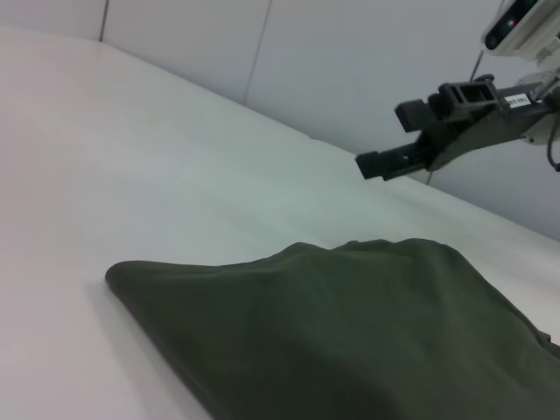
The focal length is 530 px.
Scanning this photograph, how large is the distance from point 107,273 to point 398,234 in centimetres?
34.9

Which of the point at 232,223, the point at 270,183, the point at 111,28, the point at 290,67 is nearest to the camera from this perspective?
the point at 232,223

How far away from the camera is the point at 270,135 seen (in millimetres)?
869

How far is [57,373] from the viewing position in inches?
9.60

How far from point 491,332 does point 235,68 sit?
0.799 metres

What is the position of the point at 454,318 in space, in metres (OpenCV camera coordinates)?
(0.134, 0.078, 0.398)

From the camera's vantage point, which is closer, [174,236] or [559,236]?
[174,236]

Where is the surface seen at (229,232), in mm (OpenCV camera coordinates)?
(-38, 16, 449)

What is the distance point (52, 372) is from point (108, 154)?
13.09 inches

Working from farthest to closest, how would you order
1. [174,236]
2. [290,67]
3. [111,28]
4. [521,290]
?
[111,28]
[290,67]
[521,290]
[174,236]

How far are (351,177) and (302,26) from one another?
36.9 centimetres

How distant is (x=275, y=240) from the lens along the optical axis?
0.462 m

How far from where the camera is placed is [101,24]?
120.0 centimetres

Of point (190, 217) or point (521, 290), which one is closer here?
point (190, 217)

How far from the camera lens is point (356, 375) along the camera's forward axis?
0.953ft

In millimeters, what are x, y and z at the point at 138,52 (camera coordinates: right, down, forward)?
(-297, -353, 1175)

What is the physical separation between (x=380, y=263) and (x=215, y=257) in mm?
140

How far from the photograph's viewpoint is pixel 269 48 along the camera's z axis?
1022 millimetres

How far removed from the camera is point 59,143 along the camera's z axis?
525 millimetres

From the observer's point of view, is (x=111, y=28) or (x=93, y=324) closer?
(x=93, y=324)

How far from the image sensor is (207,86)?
3.627 feet

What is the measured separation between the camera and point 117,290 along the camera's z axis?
1.019 ft

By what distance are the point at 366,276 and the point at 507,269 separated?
0.250 meters
